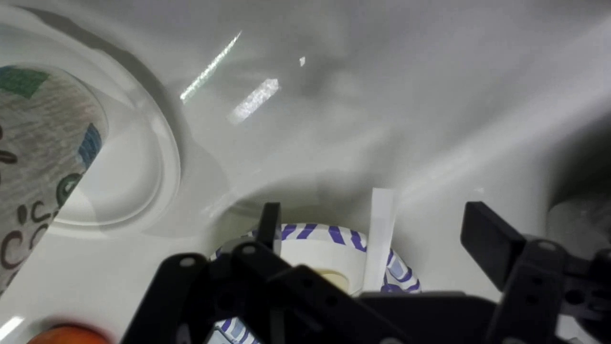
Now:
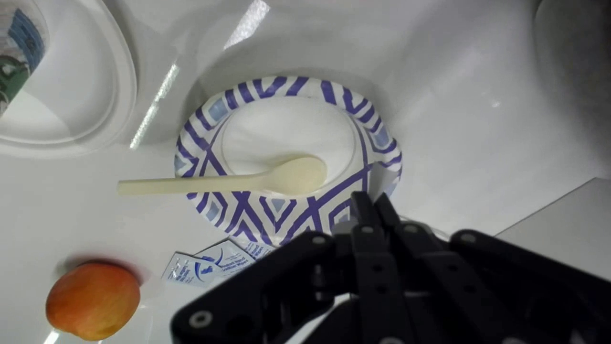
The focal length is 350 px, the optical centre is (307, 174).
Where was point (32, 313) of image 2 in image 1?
out of view
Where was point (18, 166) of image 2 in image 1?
hidden
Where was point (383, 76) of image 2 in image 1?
[406, 221]
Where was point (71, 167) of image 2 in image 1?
[84, 242]
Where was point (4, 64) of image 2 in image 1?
[68, 182]
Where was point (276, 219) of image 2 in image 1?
hidden
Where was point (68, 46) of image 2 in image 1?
[122, 149]
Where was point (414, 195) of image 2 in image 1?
hidden
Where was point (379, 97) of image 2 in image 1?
[397, 236]
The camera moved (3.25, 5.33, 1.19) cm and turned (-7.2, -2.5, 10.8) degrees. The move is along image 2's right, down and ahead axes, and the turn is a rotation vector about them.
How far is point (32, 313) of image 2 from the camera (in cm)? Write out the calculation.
In image 1: out of view, so can't triangulate
Depth ~ 42.0 cm
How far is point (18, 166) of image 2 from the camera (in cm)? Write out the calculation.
In image 1: hidden, so can't triangulate
Depth ~ 26.7 cm
